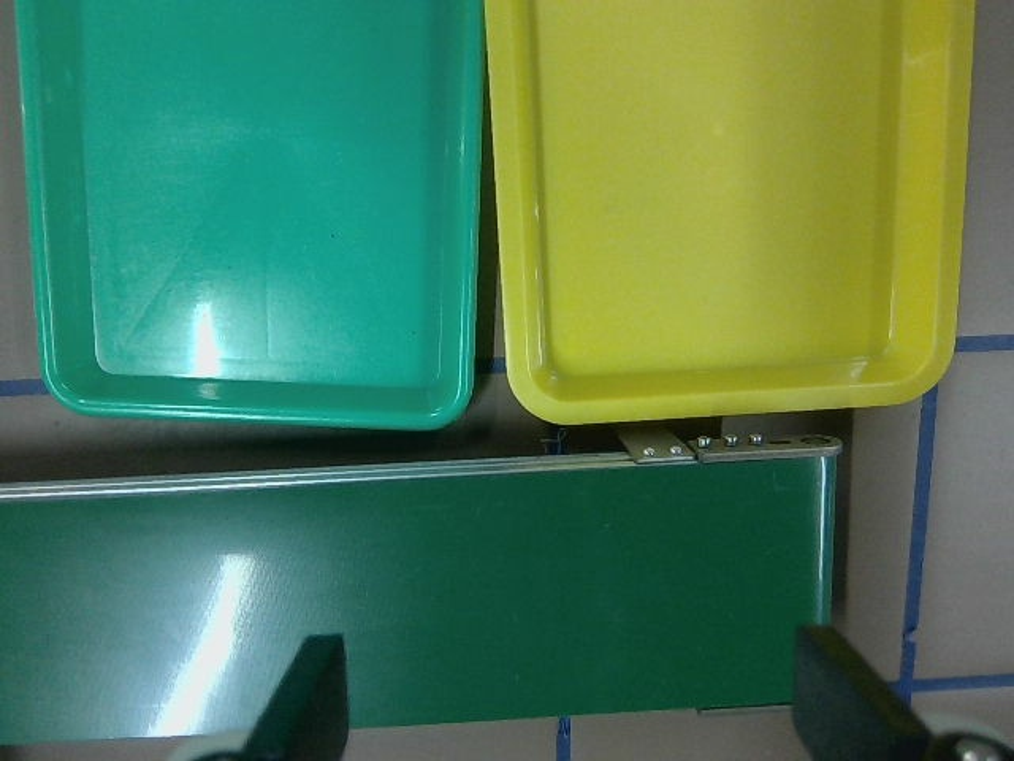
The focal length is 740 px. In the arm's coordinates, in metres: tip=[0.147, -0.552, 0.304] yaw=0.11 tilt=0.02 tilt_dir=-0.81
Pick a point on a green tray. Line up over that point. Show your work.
Green tray: pixel (255, 170)
Where the gripper would land: (523, 409)
Error right in the image ~ -0.154 m
Error up in the image ~ 0.148 m
Image right, in the arm's axes = (cos(yaw), sin(yaw)) = (cos(0.11), sin(0.11)) = (0.994, 0.110)
Image up, in the arm's axes = (-sin(yaw), cos(yaw)) = (-0.110, 0.994)
Move = error right * image right + error up * image up = -0.154 * (0.994, 0.110) + 0.148 * (-0.110, 0.994) = (-0.169, 0.130) m
Goal = tip + move = (0.147, -0.552) + (-0.169, 0.130) = (-0.022, -0.422) m
Distance to move = sqrt((-0.169)**2 + 0.130**2) = 0.213 m
Lined up before moving (within 0.02 m)? 0.213 >= 0.02, so no
